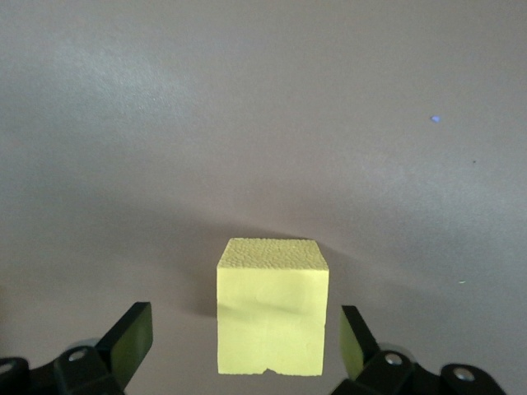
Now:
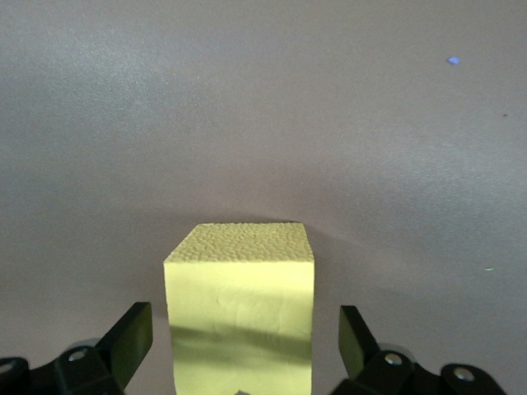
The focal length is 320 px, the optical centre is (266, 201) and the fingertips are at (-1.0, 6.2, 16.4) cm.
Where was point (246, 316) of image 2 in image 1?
[276, 311]
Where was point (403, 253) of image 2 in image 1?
[394, 267]
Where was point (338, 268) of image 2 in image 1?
[341, 278]
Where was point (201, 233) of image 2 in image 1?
[236, 246]
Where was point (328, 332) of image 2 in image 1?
[332, 330]
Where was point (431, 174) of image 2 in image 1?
[417, 204]
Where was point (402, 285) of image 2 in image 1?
[393, 293]
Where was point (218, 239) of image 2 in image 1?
[251, 251]
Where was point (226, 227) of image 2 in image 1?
[254, 241]
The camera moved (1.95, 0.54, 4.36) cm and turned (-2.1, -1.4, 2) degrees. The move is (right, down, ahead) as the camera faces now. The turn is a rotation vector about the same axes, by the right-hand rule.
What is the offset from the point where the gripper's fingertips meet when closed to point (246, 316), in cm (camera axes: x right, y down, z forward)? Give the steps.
In image 1: (276, 311)
Lens distortion: small
Without the rotation = (276, 311) rotated by (2.1, 1.4, -2) degrees = (287, 298)
Shift in x = 287 - 246 = 41 px
Pixels from centre = 287 - 266 = 21 px
Depth = (focal length * move right - pixels from centre * move ahead) / shift = (320 * 1.95 - 21 * 4.36) / 41 = (624 - 91.56) / 41 = 532.44 / 41 = 13.0 cm
Right of the camera = (x - centre x) * depth / focal length = (246 - 266) * 13.0 / 320 = -0.8 cm
Down from the camera = (y - centre y) * depth / focal length = (316 - 201) * 13.0 / 320 = 4.7 cm
Offset = (right, down, depth) - fingertips = (-0.8, 4.7, 13.0) - (-1.0, 6.2, 16.4) = (0.2, -1.5, -3.4) cm
Would closing now pinch that exact spot? maybe
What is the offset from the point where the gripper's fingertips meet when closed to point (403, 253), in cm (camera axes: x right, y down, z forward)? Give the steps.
In image 1: (394, 267)
Lens distortion: small
Without the rotation = (394, 267) rotated by (2.1, 1.4, -2) degrees = (404, 251)
Shift in y = 251 - 253 = -2 px, too small to triangulate
Depth by eye ≈ 18.1 cm
Right of the camera = (x - centre x) * depth / focal length = (403 - 266) * 18.1 / 320 = 7.7 cm
Down from the camera = (y - centre y) * depth / focal length = (253 - 201) * 18.1 / 320 = 2.9 cm
Offset = (right, down, depth) - fingertips = (7.7, 2.9, 18.1) - (-1.0, 6.2, 16.4) = (8.7, -3.3, 1.7) cm
Would closing now pinch that exact spot? no
